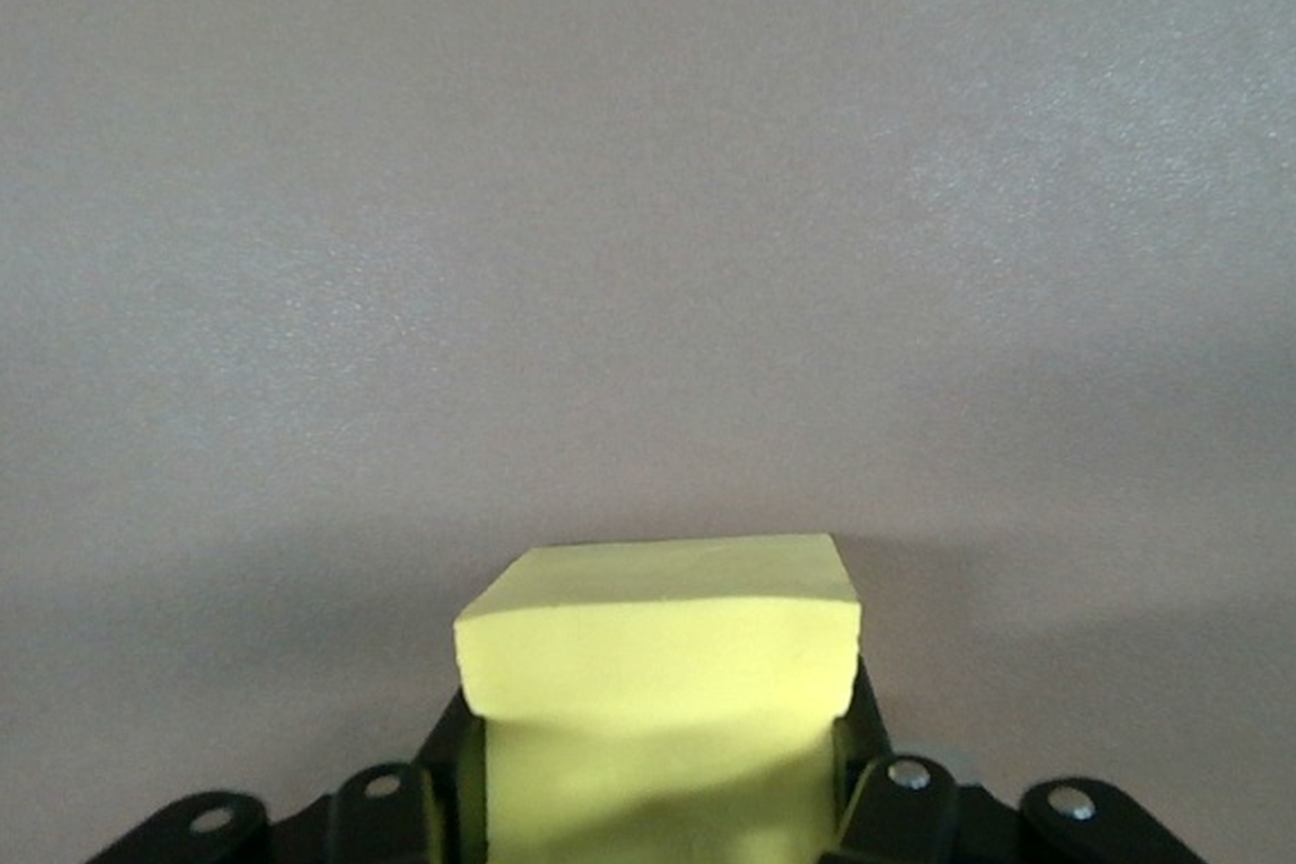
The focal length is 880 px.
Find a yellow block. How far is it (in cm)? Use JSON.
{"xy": [660, 684], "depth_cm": 12.9}
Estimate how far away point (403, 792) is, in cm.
11.1
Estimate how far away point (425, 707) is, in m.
0.194
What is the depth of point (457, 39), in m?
0.190
